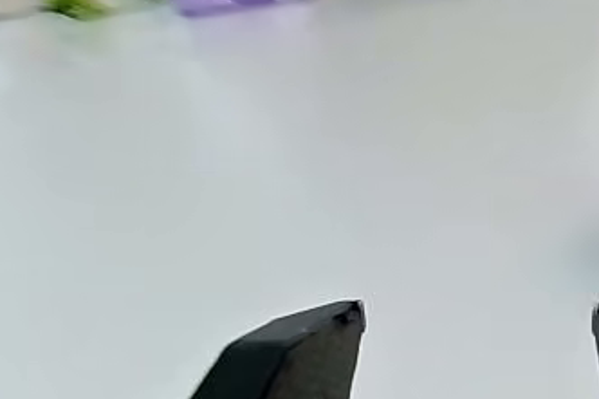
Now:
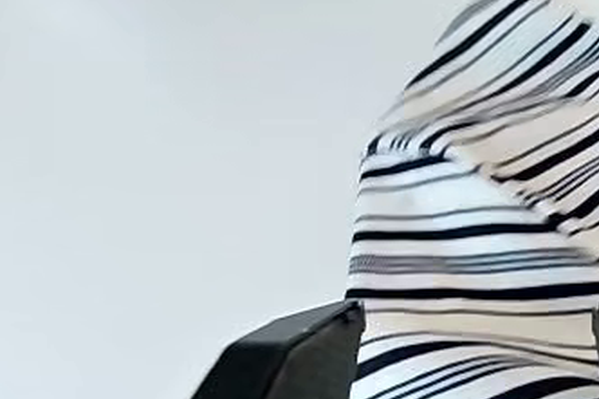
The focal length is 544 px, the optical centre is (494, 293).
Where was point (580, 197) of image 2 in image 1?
out of view
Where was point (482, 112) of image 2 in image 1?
out of view
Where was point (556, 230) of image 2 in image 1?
out of view
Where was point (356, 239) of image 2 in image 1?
out of view
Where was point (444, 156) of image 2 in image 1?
out of view
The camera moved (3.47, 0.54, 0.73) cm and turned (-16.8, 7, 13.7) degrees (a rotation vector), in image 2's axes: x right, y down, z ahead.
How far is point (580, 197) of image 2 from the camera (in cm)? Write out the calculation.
In image 1: out of view, so can't triangulate
Estimated depth ≈ 15.5 cm
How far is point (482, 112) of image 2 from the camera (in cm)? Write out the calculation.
In image 1: out of view, so can't triangulate
Estimated depth ≈ 17.4 cm
